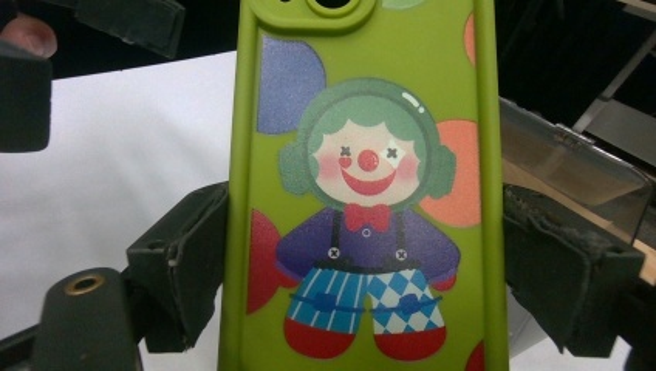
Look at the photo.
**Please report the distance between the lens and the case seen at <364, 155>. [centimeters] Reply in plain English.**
The case seen at <364, 155> is at a depth of 8.4 centimeters.

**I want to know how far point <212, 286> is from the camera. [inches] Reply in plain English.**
In camera coordinates, point <212, 286> has a depth of 3.0 inches.

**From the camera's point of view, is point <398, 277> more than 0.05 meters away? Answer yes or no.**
yes

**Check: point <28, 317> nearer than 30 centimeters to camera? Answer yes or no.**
yes

